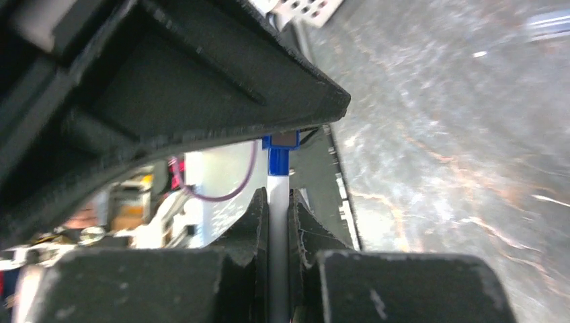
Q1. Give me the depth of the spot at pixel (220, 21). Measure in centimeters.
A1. About 9.7 cm

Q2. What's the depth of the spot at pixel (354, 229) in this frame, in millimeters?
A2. About 300 mm

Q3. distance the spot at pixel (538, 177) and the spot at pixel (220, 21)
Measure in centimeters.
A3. About 20.6 cm

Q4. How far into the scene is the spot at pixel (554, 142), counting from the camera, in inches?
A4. About 6.9 in

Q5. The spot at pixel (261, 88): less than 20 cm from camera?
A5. Yes

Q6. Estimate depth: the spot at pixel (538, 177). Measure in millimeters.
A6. About 179 mm

